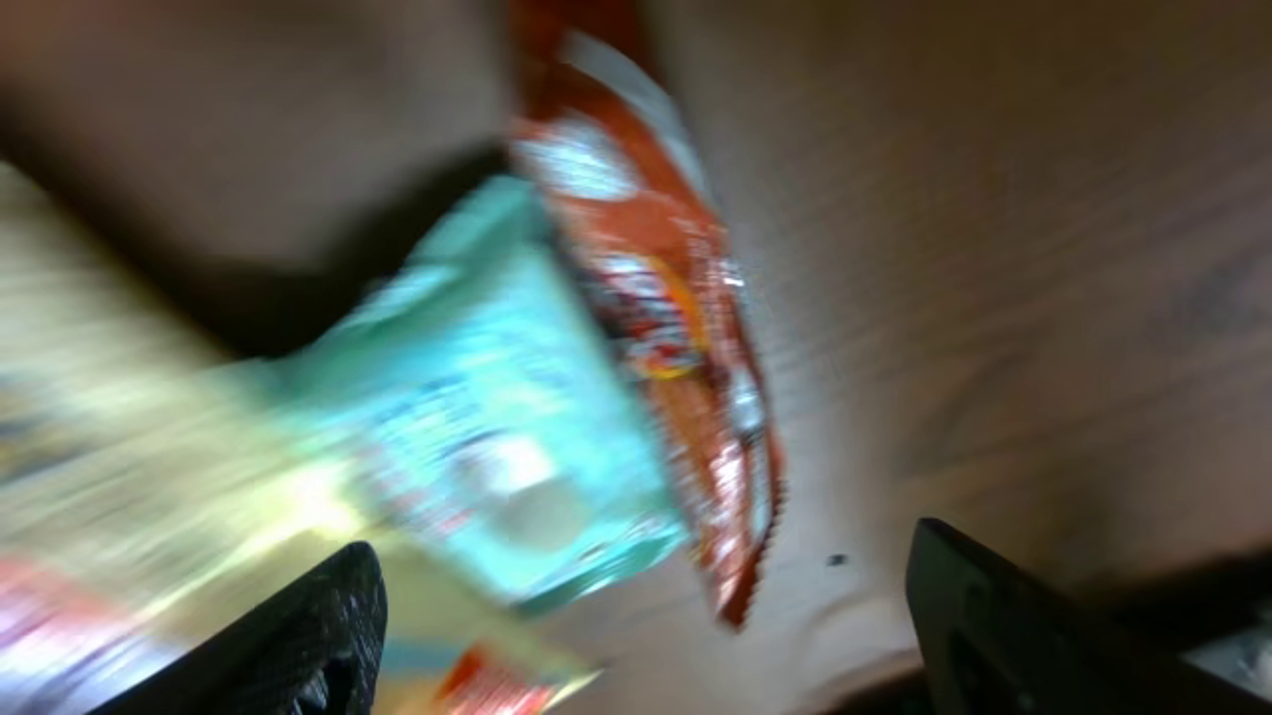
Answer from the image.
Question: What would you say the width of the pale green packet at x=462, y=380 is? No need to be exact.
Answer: 65 mm

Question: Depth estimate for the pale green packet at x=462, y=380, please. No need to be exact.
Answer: 137 mm

